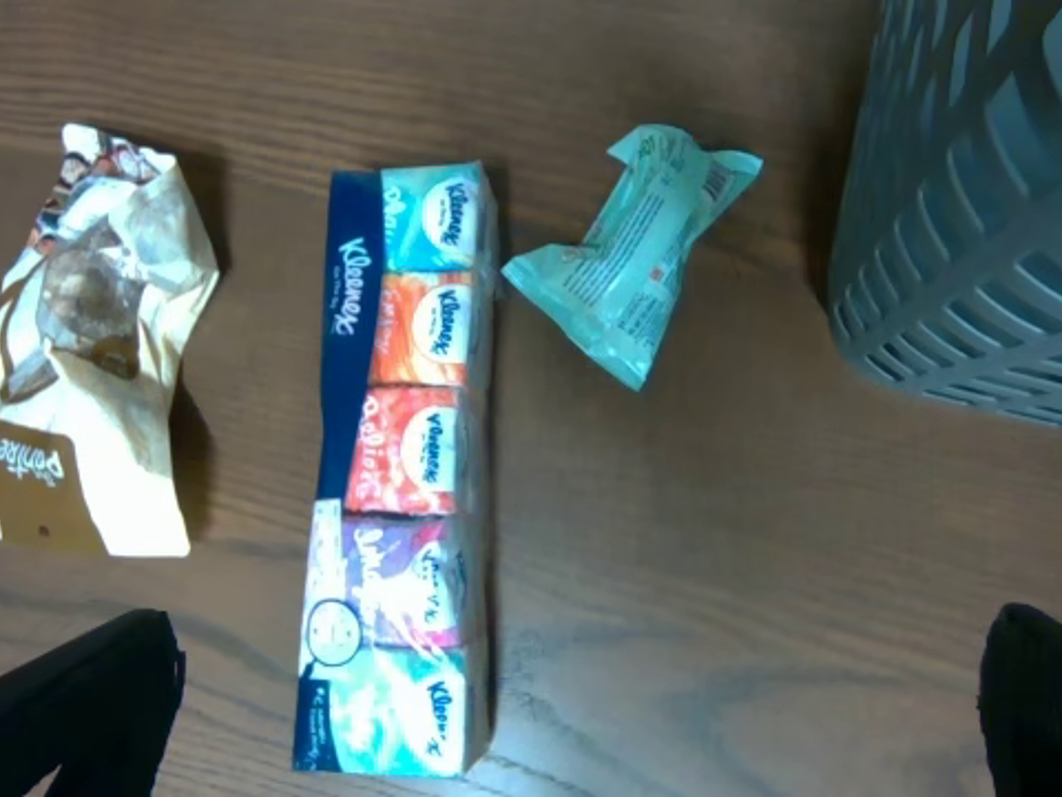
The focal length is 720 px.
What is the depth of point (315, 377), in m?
0.38
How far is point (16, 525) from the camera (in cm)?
36.2
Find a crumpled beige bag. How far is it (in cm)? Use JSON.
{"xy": [87, 353], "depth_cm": 35.2}
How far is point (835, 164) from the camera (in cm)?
37.2
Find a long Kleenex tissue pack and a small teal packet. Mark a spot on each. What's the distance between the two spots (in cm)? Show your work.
Long Kleenex tissue pack: pixel (399, 463), depth ≈ 30.3 cm
Small teal packet: pixel (631, 244), depth ≈ 33.3 cm
Difference across the image ≈ 14.2 cm
Depth difference = 33.3 - 30.3 = 3.0 cm
Straight-line distance = sqrt(difference across the image^2 + depth difference^2) = sqrt(14.2^2 + 3.0^2) = 14.5 cm
